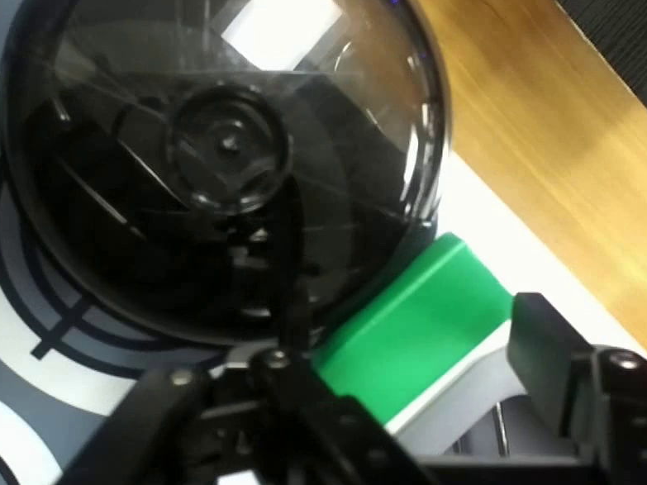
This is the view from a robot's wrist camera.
- how far away is the spot at (378, 435) from the camera in this shot
In inches, please. Answer in a sentence.
- The picture puts the spot at (378, 435) at a depth of 4 inches.
- Of the two, the spot at (339, 242) and the spot at (591, 84), which is closest to the camera? Answer in a sentence.
- Between the spot at (339, 242) and the spot at (591, 84), the one closer to the camera is the spot at (339, 242).
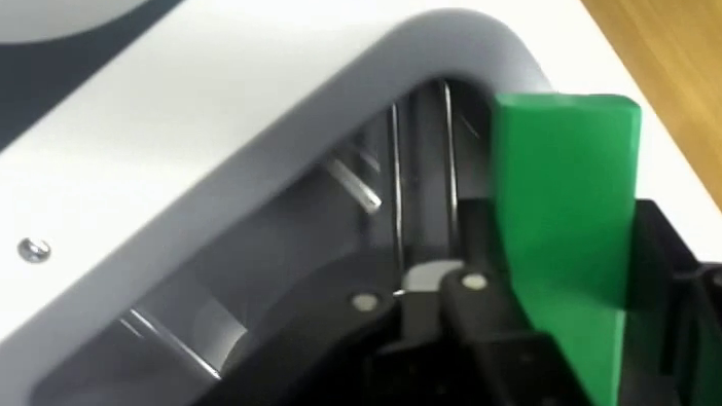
- how far away is the spot at (581, 312) from the camera in this shot
In inches, please. Answer in a sentence.
- The picture puts the spot at (581, 312) at a depth of 6 inches.
- Of the two, the spot at (243, 196) and the spot at (214, 377), which is closest to the camera? Answer in a sentence.
- Between the spot at (243, 196) and the spot at (214, 377), the one closer to the camera is the spot at (243, 196).
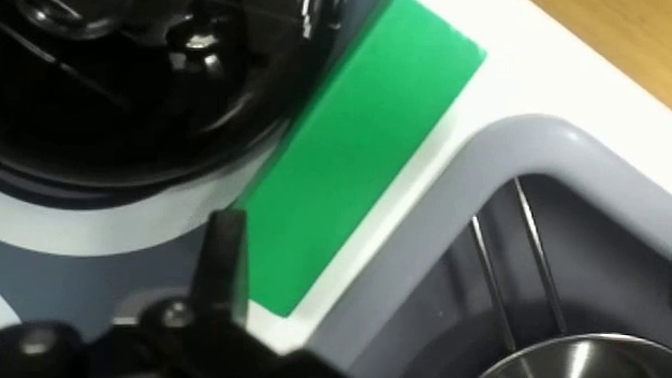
- how far away is the spot at (439, 26) from the camera in this shot
In inches, please. Answer in a sentence.
- The picture puts the spot at (439, 26) at a depth of 8 inches.
- Of the two, the spot at (391, 189) and the spot at (289, 369), which is closest to the camera? Answer in a sentence.
- Between the spot at (391, 189) and the spot at (289, 369), the one closer to the camera is the spot at (289, 369).
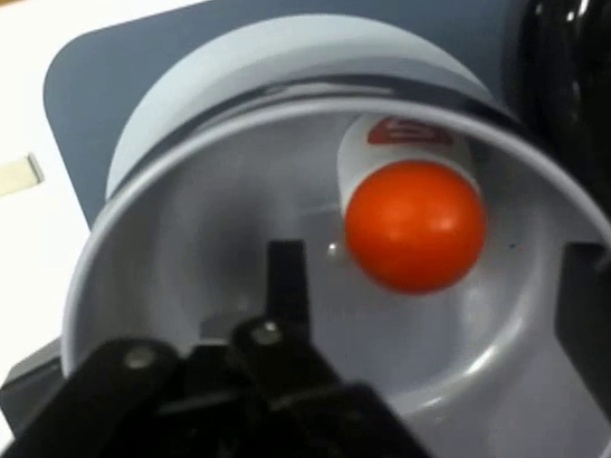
- how far away is the spot at (127, 18) from the camera in this shot
In inches, please. Answer in a sentence.
- The picture puts the spot at (127, 18) at a depth of 8 inches.
- Of the two, the spot at (311, 249) and the spot at (583, 13), which is closest to the camera? Answer in a sentence.
- Between the spot at (311, 249) and the spot at (583, 13), the one closer to the camera is the spot at (583, 13).
